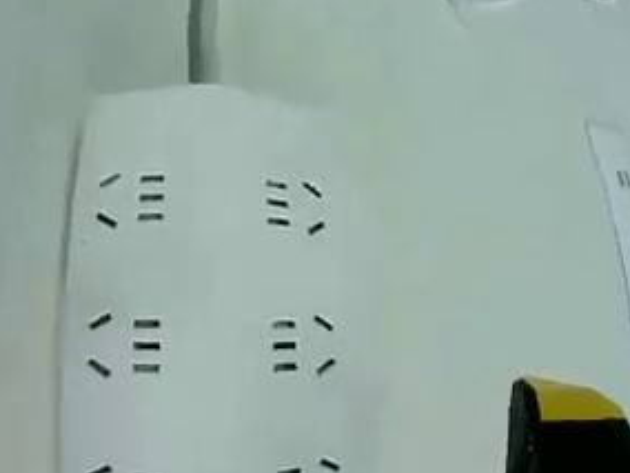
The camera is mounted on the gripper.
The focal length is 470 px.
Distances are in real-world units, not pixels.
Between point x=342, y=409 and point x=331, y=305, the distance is 0.033 meters.
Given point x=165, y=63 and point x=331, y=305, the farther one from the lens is point x=165, y=63.
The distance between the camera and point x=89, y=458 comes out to 0.112 meters.
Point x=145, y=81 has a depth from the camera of 0.182 meters.
